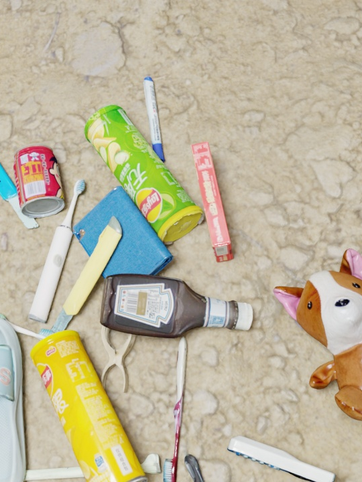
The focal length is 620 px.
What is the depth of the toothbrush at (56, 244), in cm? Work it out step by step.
Edges: (81, 179), (36, 321)
True span parallel to the image plane ≈ 21.6 cm
Span in the image = √((81 - 36)² + (321 - 179)²) = 149 px
Distance = focal length × true span / span in the image = 620 × 21.6 / 149 = 89.9 cm
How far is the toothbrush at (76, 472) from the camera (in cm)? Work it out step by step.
Edges: (26, 471), (160, 463)
True span parallel to the image plane ≈ 17.3 cm
Span in the image = √((160 - 26)² + (471 - 463)²) = 134 px
Distance = focal length × true span / span in the image = 620 × 17.3 / 134 = 80.0 cm
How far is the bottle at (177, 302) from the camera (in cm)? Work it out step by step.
Edges: (102, 301), (253, 316)
True span parallel to the image plane ≈ 19.7 cm
Span in the image = √((253 - 102)² + (316 - 301)²) = 152 px
Distance = focal length × true span / span in the image = 620 × 19.7 / 152 = 80.4 cm
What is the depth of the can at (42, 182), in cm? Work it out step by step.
Edges: (33, 145), (44, 217)
True span parallel to the image plane ≈ 10.7 cm
Span in the image = √((44 - 33)² + (217 - 145)²) = 73 px
Distance = focal length × true span / span in the image = 620 × 10.7 / 73 = 90.9 cm
